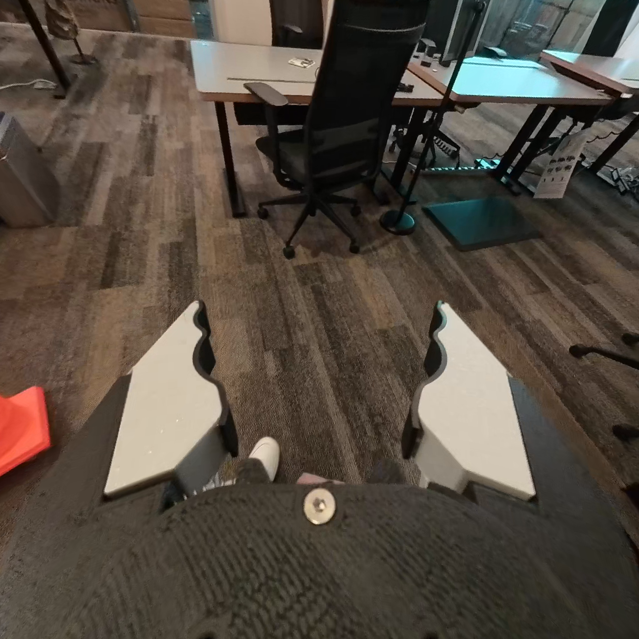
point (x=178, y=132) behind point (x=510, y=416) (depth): 2.16 meters
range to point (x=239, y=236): 1.60 meters
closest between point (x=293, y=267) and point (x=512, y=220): point (x=293, y=267)
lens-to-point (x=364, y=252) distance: 1.64 meters
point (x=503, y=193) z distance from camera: 2.25 meters
